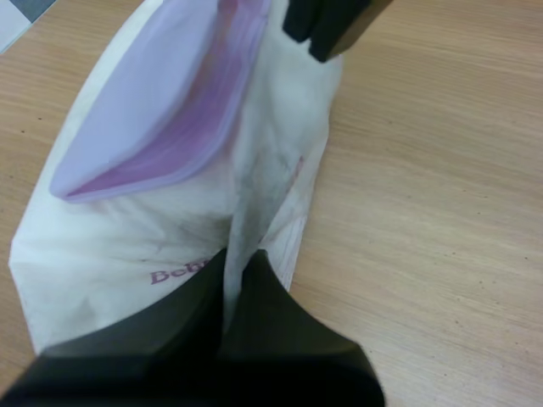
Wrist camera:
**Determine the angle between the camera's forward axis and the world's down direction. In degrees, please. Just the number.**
26

